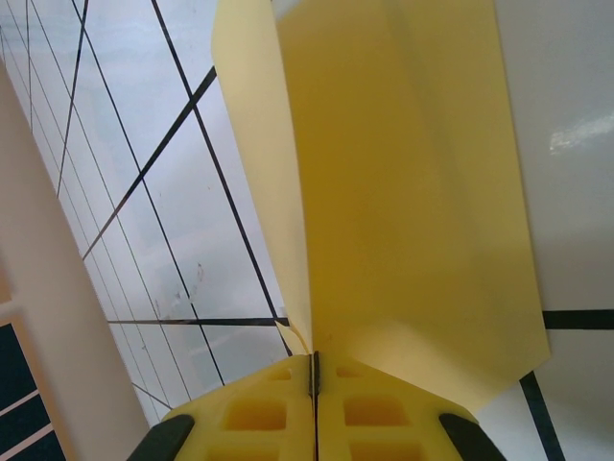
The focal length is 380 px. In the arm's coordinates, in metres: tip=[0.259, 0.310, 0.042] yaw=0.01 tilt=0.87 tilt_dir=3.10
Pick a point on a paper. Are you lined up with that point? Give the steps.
Paper: pixel (403, 192)
Where the gripper would land if lowered straight down: (389, 325)
Error right in the image ≈ 0.000 m
Error up in the image ≈ 0.041 m
Image right, in the arm's axes = (cos(yaw), sin(yaw)) = (cos(0.01), sin(0.01)) = (1.000, 0.010)
Image up, in the arm's axes = (-sin(yaw), cos(yaw)) = (-0.010, 1.000)
Move = error right · image right + error up · image up = 0.000 · (1.000, 0.010) + 0.041 · (-0.010, 1.000) = (0.000, 0.041) m
Target = tip + move = (0.259, 0.310) + (0.000, 0.041) = (0.259, 0.351) m
Distance to move = √(0.000² + 0.041²) = 0.041 m
Lined up (within 0.02 m)? 0.041 ≥ 0.02, so no
